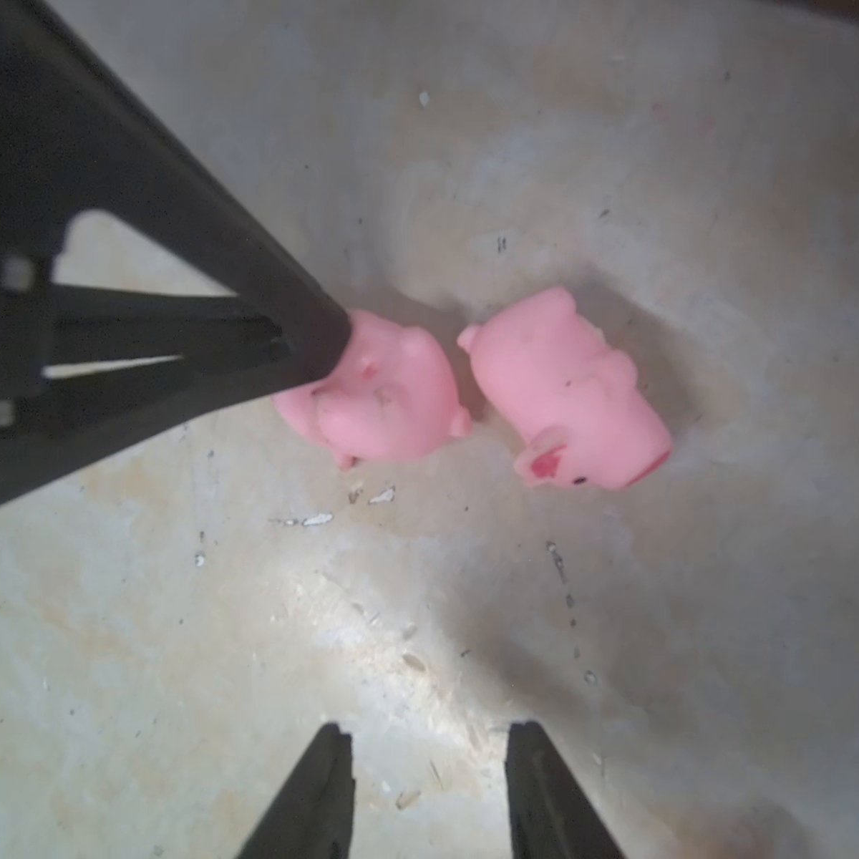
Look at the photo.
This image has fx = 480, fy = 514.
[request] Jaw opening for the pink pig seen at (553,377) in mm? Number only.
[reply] 28
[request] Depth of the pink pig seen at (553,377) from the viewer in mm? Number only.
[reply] 105
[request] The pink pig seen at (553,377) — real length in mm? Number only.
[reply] 44
